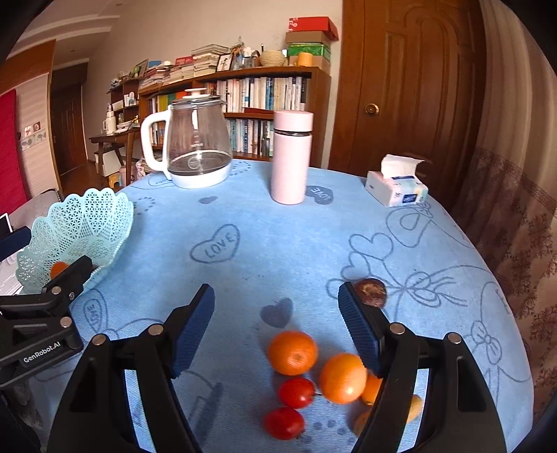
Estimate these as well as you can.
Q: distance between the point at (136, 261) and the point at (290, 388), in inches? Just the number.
9.2
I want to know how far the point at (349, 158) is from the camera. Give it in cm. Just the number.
112.5
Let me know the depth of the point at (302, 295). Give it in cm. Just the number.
22.2
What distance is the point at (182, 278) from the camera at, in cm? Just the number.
22.6
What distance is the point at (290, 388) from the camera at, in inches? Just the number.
4.9
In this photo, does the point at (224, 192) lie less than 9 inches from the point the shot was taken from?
no
